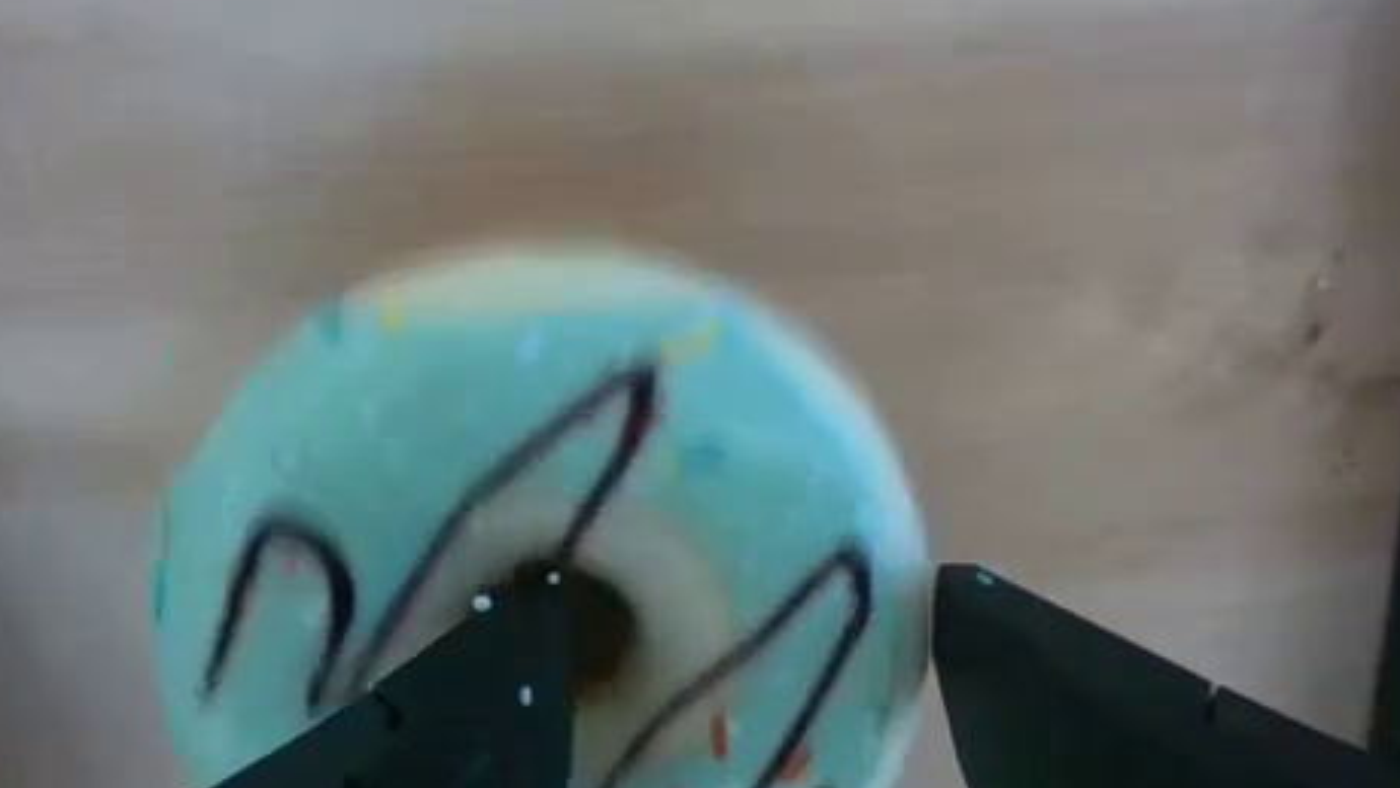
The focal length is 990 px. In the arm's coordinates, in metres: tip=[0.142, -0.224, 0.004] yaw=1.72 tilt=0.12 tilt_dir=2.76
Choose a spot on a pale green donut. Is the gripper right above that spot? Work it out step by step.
Pale green donut: at (710, 509)
Where the gripper would land: (752, 602)
Gap right in the picture: about -0.006 m
Gap up in the picture: about 0.014 m
Picture right, in the arm's axes = (cos(yaw), sin(yaw)) = (cos(1.72), sin(1.72)) = (-0.149, 0.989)
Picture up, in the arm's axes = (-sin(yaw), cos(yaw)) = (-0.989, -0.149)
Move = gap right * picture right + gap up * picture up = -0.006 * (-0.149, 0.989) + 0.014 * (-0.989, -0.149) = (-0.013, -0.008) m
Target = tip + move = (0.142, -0.224) + (-0.013, -0.008) = (0.129, -0.232) m
Length of the move = sqrt((-0.013)^2 + (-0.008)^2) = 0.015 m
Lined up (within 0.02 m)? 0.015 < 0.02, so yes
